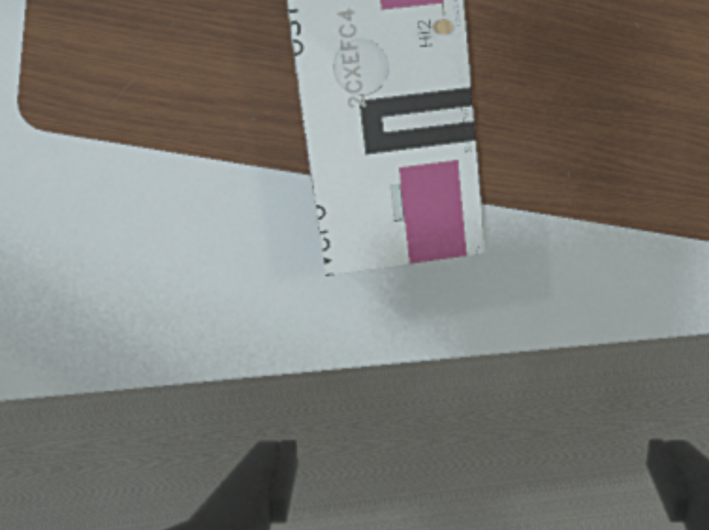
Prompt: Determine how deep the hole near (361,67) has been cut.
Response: Approx. 0.004 m.

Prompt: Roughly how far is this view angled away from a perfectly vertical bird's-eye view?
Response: Approx. 16 degrees.

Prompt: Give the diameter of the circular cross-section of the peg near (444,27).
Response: Approx. 0.007 m.

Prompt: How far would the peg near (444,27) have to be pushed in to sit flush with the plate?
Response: Approx. 0.012 m.

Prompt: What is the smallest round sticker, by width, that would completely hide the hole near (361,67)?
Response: Approx. 0.026 m.

